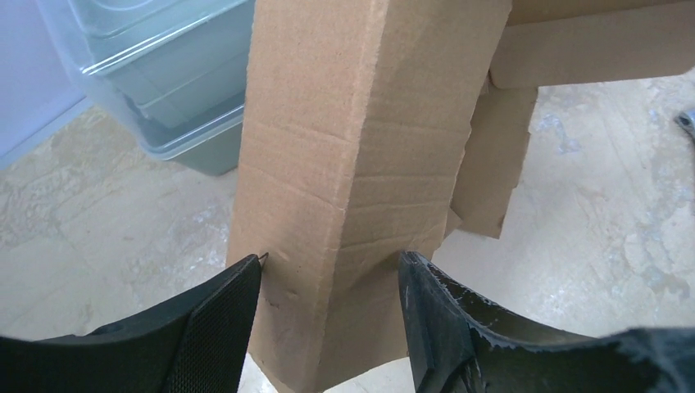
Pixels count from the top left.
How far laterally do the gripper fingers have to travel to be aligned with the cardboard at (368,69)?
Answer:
Right 1.3 cm.
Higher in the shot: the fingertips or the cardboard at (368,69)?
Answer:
The cardboard at (368,69).
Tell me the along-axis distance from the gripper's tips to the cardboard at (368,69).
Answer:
1.9 cm.
